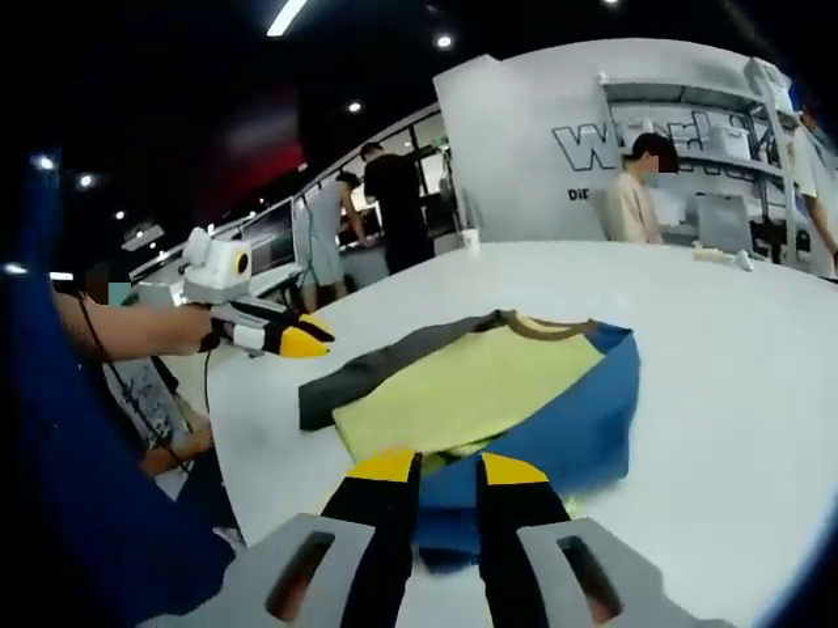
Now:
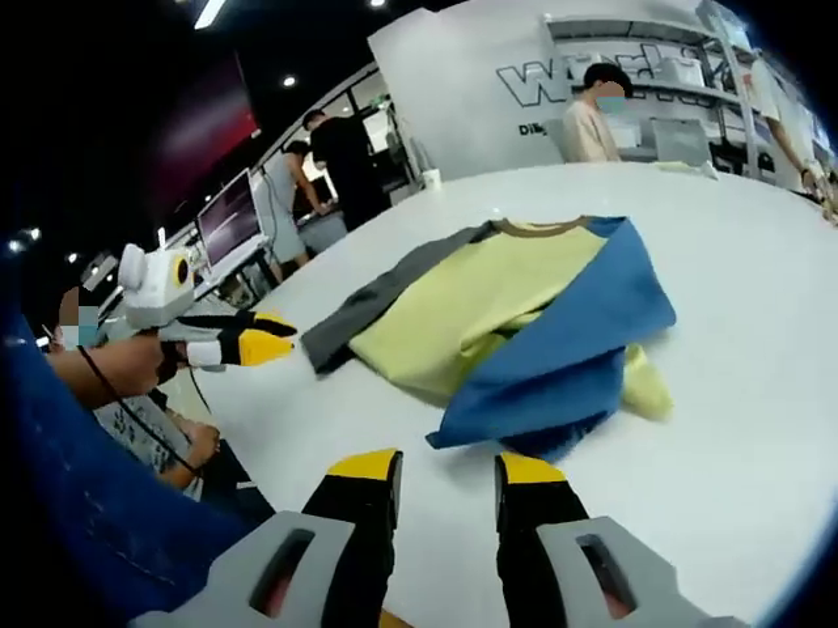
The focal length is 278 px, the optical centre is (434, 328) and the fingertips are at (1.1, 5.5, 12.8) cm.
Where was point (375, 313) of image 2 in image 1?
[361, 389]
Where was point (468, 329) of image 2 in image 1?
[426, 441]
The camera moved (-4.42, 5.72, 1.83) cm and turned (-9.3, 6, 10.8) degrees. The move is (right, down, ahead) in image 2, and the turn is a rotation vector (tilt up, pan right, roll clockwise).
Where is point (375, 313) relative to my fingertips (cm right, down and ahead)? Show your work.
Match in image 1: (361, 389)
Lens distortion: too large to triangulate
Depth ≈ 29.9 cm
Right of the camera ≈ -6.5 cm
Down from the camera ≈ -1.6 cm
Offset = (right, down, depth) - fingertips = (-6.5, -1.6, 29.9) - (1.1, 5.5, 12.8) = (-7.6, -7.1, 17.1) cm
Is that point where the fingertips would close? no
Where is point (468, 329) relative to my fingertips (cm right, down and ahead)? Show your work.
Match in image 1: (426, 441)
Lens distortion: too large to triangulate
Depth ≈ 17.7 cm
Right of the camera = (x - centre x) · depth / focal length = (468 - 434) · 17.7 / 278 = 2.2 cm
Down from the camera = (y - centre y) · depth / focal length = (329 - 328) · 17.7 / 278 = 0.1 cm
Offset = (right, down, depth) - fingertips = (2.2, 0.1, 17.7) - (1.1, 5.5, 12.8) = (1.1, -5.4, 4.9) cm
Is that point where the fingertips would close? no
